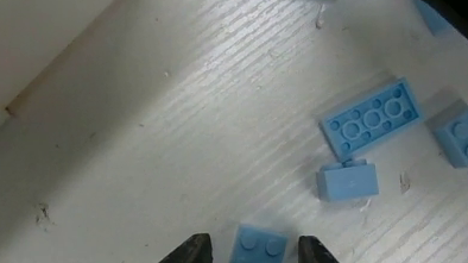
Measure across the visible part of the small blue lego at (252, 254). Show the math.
Actual size ≈ 1.6 cm
Opposite edges: (233, 250), (282, 262)
Size in the image = sqrt((282 - 233)^2 + (262 - 250)^2) = 50 px
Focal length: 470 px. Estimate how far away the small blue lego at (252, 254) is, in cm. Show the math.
Distance = focal length * actual size / size in the image = 470 * 1.6 / 50 = 15.0 cm
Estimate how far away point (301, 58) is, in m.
0.154
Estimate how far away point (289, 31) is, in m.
0.154
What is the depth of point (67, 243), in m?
0.150
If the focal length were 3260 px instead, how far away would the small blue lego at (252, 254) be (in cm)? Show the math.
Distance = focal length * actual size / size in the image = 3260 * 1.6 / 50 = 104.3 cm
